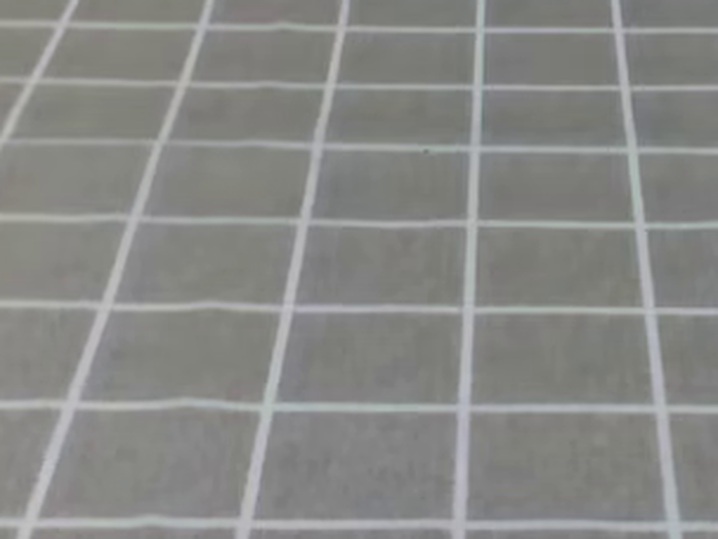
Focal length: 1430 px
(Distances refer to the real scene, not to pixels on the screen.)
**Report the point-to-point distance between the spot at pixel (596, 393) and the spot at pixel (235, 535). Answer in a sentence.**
I'd say 8.6 centimeters.

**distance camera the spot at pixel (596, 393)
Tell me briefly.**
Maybe 31.1 centimeters.

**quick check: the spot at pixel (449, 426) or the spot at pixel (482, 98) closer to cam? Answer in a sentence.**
The spot at pixel (449, 426) is nearer.

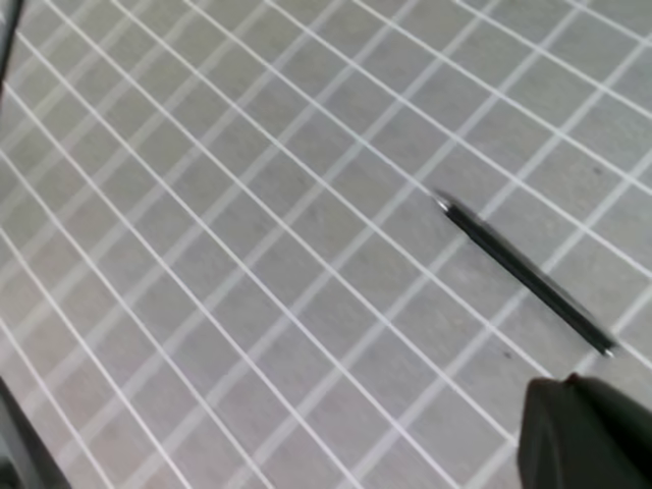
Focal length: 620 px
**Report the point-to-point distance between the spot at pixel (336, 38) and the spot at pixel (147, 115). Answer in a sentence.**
I'd say 15.6 centimeters.

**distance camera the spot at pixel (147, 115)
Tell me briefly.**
Maybe 47.9 centimeters.

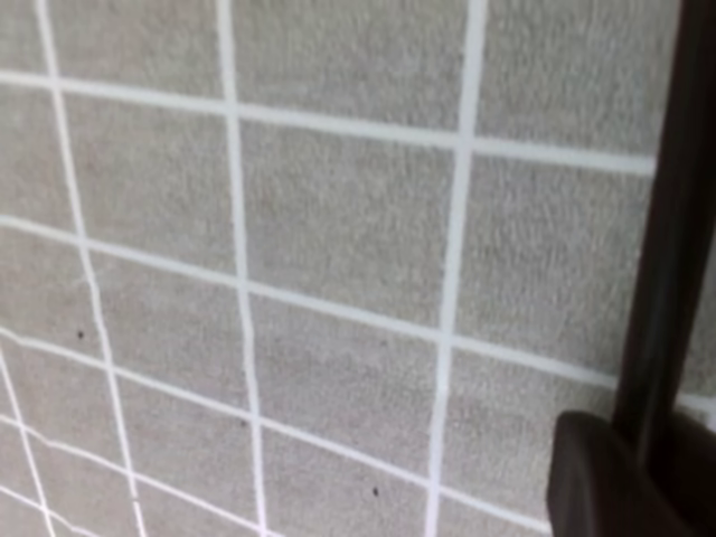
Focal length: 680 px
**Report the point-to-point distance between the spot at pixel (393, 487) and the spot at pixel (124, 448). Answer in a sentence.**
I'd say 8.8 centimeters.

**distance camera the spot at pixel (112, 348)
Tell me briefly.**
Maybe 18.5 centimeters.

